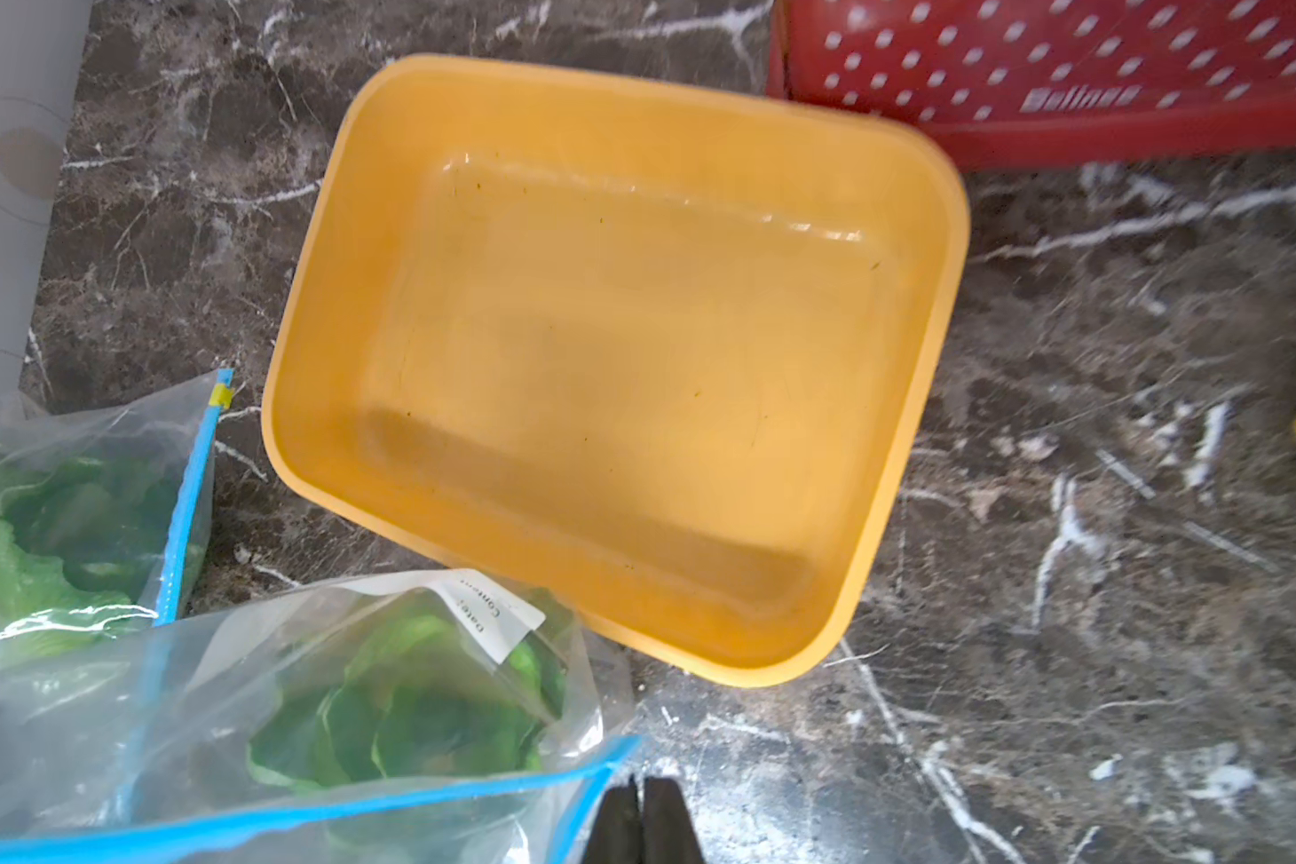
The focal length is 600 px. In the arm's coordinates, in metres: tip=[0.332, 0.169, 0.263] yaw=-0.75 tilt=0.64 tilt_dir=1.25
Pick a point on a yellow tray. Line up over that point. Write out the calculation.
Yellow tray: pixel (620, 303)
Spot straight below the gripper: (769, 628)
Error right in the image: about -0.088 m
Error up in the image: about 0.179 m
Image right, in the arm's axes = (cos(yaw), sin(yaw)) = (cos(-0.75), sin(-0.75)) = (0.732, -0.682)
Image up, in the arm's axes = (-sin(yaw), cos(yaw)) = (0.682, 0.732)
Move = error right * image right + error up * image up = -0.088 * (0.732, -0.682) + 0.179 * (0.682, 0.732) = (0.058, 0.191) m
Goal = tip + move = (0.332, 0.169) + (0.058, 0.191) = (0.390, 0.360) m
Length of the move = sqrt(0.058^2 + 0.191^2) = 0.200 m
Lined up before the move (within 0.02 m)? 0.200 >= 0.02, so no
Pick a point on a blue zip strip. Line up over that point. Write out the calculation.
Blue zip strip: pixel (183, 517)
Spot straight below the gripper: (769, 628)
Error right in the image: about -0.339 m
Error up in the image: about 0.052 m
Image right, in the arm's axes = (cos(yaw), sin(yaw)) = (cos(-0.75), sin(-0.75)) = (0.732, -0.682)
Image up, in the arm's axes = (-sin(yaw), cos(yaw)) = (0.682, 0.732)
Move = error right * image right + error up * image up = -0.339 * (0.732, -0.682) + 0.052 * (0.682, 0.732) = (-0.213, 0.269) m
Goal = tip + move = (0.332, 0.169) + (-0.213, 0.269) = (0.119, 0.438) m
Length of the move = sqrt((-0.213)^2 + 0.269^2) = 0.343 m
Lined up before the move (within 0.02 m)? 0.343 >= 0.02, so no
